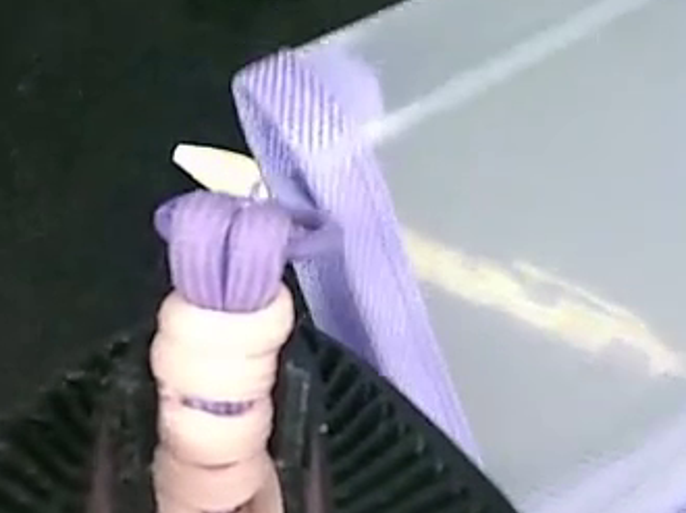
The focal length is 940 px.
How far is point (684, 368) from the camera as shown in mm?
262

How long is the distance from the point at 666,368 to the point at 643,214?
1.74 inches

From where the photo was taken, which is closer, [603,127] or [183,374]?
[183,374]

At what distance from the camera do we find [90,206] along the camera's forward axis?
220mm

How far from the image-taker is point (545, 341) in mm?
246

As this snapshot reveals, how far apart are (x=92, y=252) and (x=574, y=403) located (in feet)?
0.42

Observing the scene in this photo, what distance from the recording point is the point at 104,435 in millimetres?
107

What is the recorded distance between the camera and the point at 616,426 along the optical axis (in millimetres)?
256

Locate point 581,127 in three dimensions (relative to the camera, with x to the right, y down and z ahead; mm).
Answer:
(57, -31, 234)

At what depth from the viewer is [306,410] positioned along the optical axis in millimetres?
119

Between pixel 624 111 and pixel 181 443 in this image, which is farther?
pixel 624 111

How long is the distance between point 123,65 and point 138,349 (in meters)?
0.11

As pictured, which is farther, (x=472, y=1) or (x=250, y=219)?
(x=472, y=1)

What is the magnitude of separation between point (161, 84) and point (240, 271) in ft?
0.38

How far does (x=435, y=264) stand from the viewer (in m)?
0.23

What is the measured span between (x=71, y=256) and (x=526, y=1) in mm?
123

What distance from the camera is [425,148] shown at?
22.5 centimetres

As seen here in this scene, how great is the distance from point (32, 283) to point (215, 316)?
0.411 ft

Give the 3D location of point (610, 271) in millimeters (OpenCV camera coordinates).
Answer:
(68, 4, 247)

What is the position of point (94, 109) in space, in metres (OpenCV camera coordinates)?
(-0.057, -0.034, 0.212)

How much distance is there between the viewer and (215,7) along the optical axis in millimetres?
209
